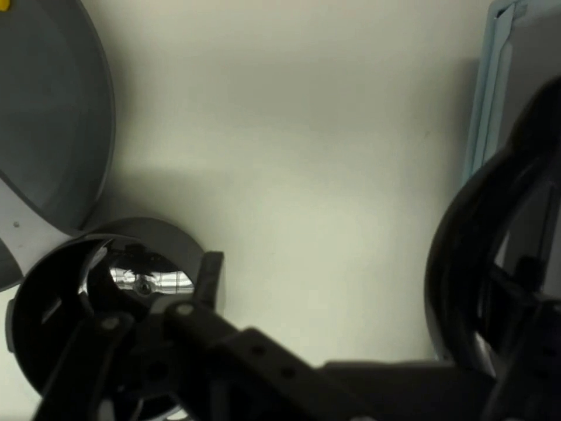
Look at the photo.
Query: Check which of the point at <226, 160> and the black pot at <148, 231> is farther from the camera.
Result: point at <226, 160>
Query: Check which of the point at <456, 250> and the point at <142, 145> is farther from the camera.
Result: point at <142, 145>
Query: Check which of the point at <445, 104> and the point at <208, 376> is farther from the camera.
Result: point at <445, 104>
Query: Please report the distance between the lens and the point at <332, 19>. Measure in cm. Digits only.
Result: 29.8
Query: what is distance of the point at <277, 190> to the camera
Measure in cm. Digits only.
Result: 31.6
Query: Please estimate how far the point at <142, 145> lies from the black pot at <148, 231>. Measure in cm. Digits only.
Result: 7.6
